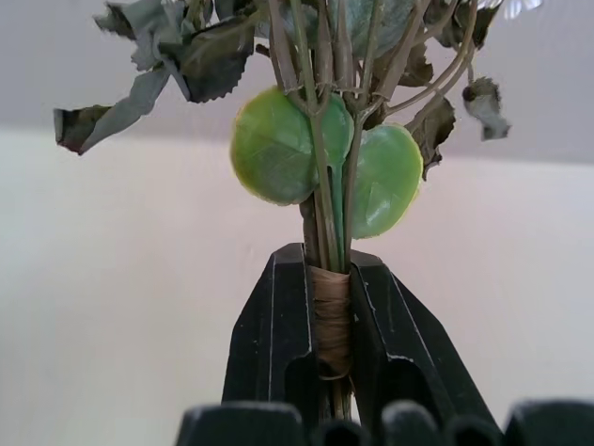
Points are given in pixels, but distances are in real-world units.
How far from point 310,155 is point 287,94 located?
0.049ft

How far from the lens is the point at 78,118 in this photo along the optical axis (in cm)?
9.1

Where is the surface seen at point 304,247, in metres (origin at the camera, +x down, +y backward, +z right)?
(0.006, -0.090, 0.002)

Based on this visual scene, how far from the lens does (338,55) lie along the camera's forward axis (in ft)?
0.274

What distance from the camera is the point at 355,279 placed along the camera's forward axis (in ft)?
0.263

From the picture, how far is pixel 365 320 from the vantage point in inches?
2.75

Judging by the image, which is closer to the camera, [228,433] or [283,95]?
[228,433]

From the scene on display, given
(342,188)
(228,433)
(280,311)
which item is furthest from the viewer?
(342,188)

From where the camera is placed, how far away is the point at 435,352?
0.063 metres

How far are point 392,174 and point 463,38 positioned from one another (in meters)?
0.043

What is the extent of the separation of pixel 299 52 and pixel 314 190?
3.1 cm

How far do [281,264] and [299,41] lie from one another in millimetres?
49

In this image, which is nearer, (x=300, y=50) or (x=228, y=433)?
(x=228, y=433)

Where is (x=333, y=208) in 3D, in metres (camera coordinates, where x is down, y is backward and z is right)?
(-0.003, -0.087, 0.008)

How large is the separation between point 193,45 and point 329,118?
36mm

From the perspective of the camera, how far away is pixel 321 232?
0.281 ft

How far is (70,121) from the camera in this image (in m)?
0.091

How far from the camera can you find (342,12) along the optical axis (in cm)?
8.1

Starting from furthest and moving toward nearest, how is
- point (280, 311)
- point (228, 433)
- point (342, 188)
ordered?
1. point (342, 188)
2. point (280, 311)
3. point (228, 433)

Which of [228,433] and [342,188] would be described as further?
[342,188]

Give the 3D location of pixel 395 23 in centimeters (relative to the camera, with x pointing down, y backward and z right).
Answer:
(-4.6, -8.5, 2.3)

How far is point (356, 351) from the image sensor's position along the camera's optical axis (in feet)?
0.244

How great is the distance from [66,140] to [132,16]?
0.112ft
